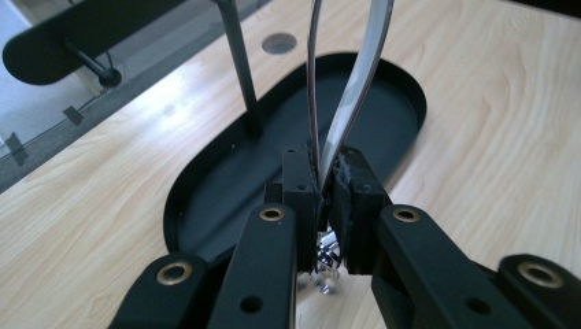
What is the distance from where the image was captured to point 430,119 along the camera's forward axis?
1.054 feet

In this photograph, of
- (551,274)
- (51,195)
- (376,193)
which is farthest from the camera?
(51,195)

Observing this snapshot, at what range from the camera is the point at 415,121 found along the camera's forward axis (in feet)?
1.053

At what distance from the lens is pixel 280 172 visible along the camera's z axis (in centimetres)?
29.8

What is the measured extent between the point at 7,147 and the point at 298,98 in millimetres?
1449

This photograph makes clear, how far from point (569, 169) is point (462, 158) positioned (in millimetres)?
92

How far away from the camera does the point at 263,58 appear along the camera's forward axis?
404mm

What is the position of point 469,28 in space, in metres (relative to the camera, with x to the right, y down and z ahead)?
(0.243, -0.186, 0.401)

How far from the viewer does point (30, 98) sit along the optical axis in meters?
1.363

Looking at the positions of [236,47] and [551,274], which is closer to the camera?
[551,274]

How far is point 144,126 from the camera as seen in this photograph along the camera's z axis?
1.153ft

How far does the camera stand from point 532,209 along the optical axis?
25.8 centimetres

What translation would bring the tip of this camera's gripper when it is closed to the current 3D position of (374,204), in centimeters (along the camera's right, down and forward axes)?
(1.3, 0.3, -3.3)

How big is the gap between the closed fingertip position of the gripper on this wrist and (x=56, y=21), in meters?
0.134

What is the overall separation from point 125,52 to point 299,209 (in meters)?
1.809

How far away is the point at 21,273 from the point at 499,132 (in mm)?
479

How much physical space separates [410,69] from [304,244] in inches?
13.73

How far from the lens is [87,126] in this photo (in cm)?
124.0

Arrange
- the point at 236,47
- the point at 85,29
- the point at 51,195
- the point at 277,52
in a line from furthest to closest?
1. the point at 277,52
2. the point at 51,195
3. the point at 236,47
4. the point at 85,29

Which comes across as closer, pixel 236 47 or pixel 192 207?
pixel 236 47

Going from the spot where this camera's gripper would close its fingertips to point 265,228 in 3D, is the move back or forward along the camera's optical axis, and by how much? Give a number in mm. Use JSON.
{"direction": "back", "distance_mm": 45}

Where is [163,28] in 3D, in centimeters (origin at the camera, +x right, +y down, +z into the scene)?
(-71.3, -76.8, 166.1)

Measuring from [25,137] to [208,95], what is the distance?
132.3 centimetres

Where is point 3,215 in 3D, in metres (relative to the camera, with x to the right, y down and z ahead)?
(-0.293, 0.052, 0.301)

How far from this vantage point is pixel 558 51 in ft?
1.186

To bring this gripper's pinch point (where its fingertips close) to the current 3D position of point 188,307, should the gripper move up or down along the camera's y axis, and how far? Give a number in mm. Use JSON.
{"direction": "down", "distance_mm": 17}

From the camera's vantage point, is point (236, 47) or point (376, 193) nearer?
point (376, 193)
